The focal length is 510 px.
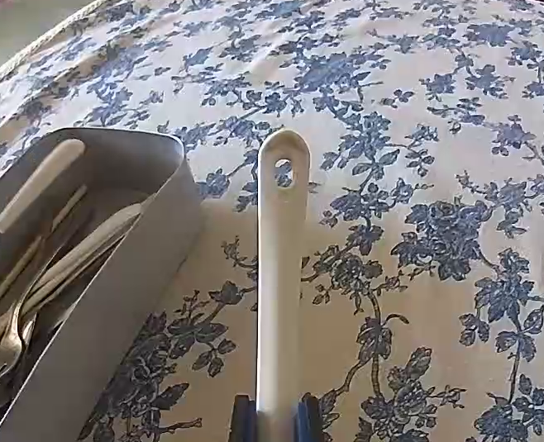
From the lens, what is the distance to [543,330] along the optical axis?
229 mm

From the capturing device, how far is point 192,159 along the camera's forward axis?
0.364 metres

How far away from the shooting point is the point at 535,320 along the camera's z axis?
0.770ft

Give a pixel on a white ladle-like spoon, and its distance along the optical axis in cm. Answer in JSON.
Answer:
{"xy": [282, 244], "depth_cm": 14.5}

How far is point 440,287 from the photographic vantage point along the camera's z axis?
0.258 m

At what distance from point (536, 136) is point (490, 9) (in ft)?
0.893

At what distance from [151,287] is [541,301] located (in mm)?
208

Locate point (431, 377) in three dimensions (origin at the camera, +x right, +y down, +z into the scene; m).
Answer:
(0.074, 0.072, 0.221)

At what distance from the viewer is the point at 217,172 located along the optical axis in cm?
34.9

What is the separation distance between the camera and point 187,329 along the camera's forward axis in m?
0.258

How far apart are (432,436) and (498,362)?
52 mm

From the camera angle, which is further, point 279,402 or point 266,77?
point 266,77

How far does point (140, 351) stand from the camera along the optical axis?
25.1cm

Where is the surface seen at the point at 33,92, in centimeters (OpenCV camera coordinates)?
(-25.4, -14.5, 49.6)

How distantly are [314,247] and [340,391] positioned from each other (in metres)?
0.091

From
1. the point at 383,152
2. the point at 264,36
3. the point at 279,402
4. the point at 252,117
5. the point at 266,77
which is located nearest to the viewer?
the point at 279,402

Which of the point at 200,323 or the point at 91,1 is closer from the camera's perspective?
the point at 200,323

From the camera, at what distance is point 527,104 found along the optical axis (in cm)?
37.5
